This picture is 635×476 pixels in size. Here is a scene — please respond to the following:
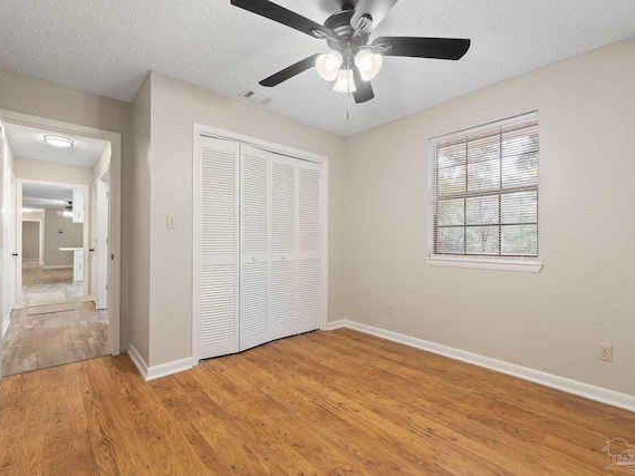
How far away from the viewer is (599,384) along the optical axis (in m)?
2.36

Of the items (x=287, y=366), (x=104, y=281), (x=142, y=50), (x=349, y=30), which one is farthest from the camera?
(x=104, y=281)

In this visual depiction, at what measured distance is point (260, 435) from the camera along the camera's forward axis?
6.10 feet

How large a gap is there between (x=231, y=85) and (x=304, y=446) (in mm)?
2874

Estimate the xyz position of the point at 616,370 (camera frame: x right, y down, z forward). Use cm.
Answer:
(210, 93, 230)

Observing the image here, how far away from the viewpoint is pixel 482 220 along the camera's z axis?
3048 mm

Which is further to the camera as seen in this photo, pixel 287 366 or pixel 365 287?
pixel 365 287

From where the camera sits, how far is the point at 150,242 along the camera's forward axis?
2592 millimetres

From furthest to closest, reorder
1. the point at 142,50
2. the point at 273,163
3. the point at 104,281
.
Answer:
1. the point at 104,281
2. the point at 273,163
3. the point at 142,50

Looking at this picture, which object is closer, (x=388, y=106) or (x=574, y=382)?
(x=574, y=382)

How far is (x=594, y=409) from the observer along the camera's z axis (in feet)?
7.29

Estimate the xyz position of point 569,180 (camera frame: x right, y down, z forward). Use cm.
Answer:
(195, -45, 252)

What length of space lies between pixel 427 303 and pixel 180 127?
296 centimetres

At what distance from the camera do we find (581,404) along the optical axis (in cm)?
230

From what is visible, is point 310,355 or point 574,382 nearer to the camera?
point 574,382

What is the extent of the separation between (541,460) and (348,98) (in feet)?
10.0

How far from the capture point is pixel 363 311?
159 inches

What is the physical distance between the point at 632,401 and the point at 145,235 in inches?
150

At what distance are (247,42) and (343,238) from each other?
2.62m

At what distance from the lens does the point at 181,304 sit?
276 cm

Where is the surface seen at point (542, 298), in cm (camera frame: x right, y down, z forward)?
(182, 49, 262)

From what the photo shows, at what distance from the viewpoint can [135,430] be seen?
186 centimetres

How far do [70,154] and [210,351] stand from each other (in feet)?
13.6
